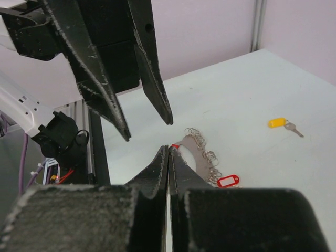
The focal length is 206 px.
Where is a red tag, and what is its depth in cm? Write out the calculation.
Position in the image: (228, 181)
Endpoints: (217, 185), (238, 177)
Size in pixels = √((238 - 217)² + (185 - 177)²) = 22 px
Physical size ≈ 5.0 cm
Distance from the camera = focal length · physical size / size in pixels = 206 · 5.0 / 22 = 46.8 cm
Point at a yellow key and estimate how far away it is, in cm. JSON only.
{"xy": [278, 123], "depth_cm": 52.7}
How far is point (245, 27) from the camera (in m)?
0.812
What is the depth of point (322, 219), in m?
0.360
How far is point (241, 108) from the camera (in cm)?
60.1
